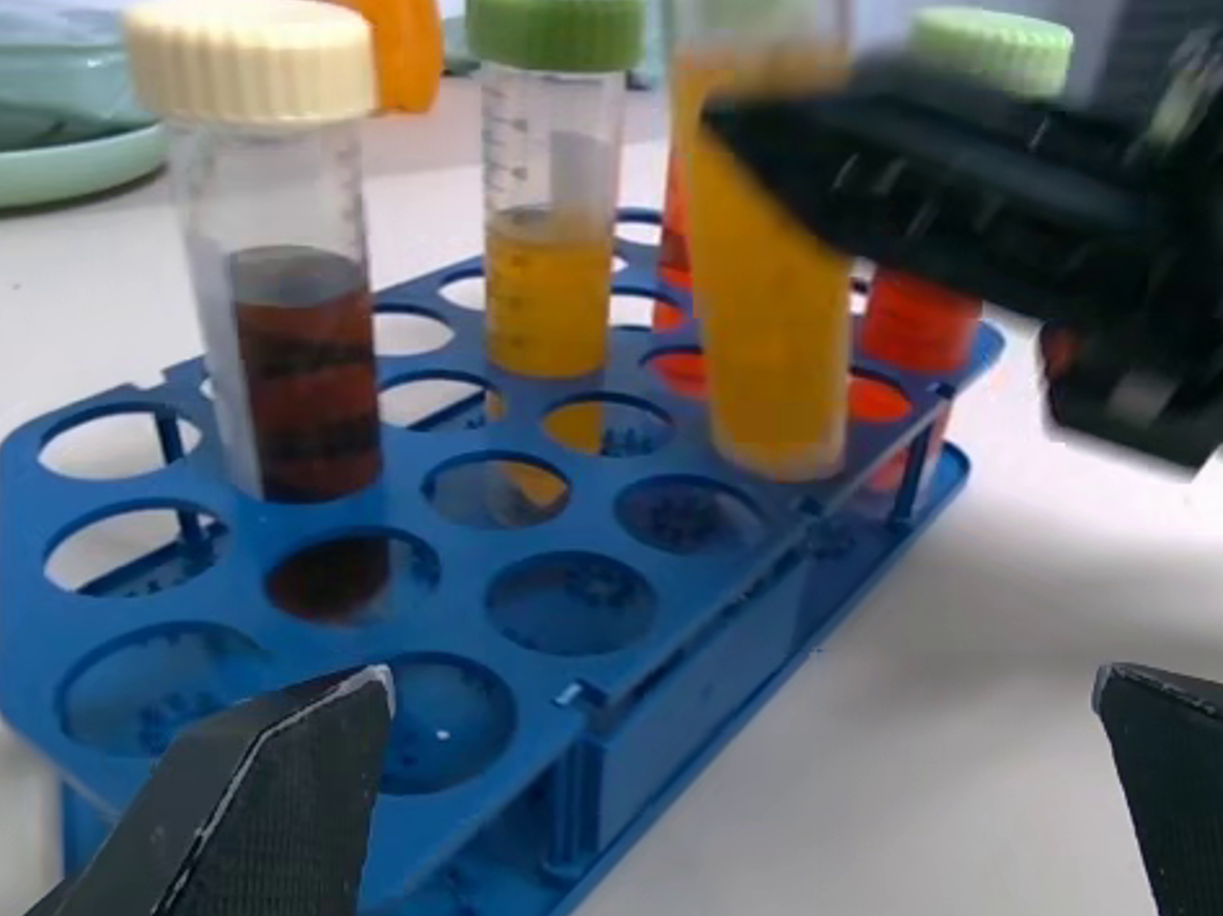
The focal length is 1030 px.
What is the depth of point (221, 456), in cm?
19.3
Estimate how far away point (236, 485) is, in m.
0.186
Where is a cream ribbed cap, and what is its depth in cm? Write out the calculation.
Position in the image: (213, 58)
Endpoints: (130, 59), (371, 59)
Size in the image = 371 - 130 = 241 px
Physical size ~ 3.3 cm
Distance from the camera = focal length * physical size / size in the image = 1030 * 3.3 / 241 = 14.1 cm
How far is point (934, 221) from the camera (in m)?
0.151
